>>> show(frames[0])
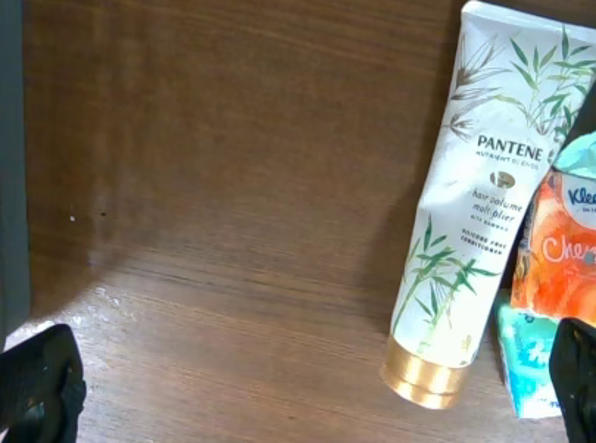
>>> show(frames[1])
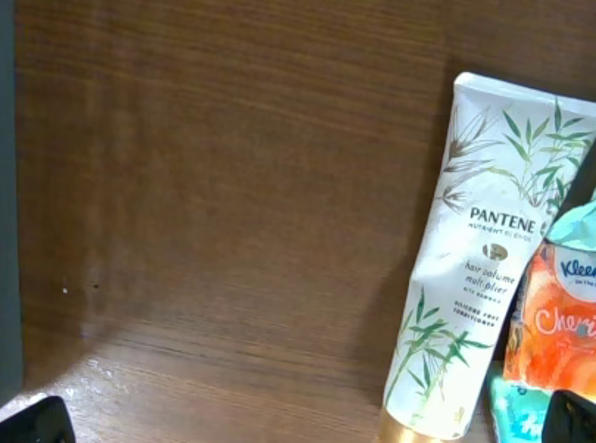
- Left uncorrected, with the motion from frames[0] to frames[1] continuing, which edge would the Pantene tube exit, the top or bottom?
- Bottom
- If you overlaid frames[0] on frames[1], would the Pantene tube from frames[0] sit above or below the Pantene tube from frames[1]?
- Above
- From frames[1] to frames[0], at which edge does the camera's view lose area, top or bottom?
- Top
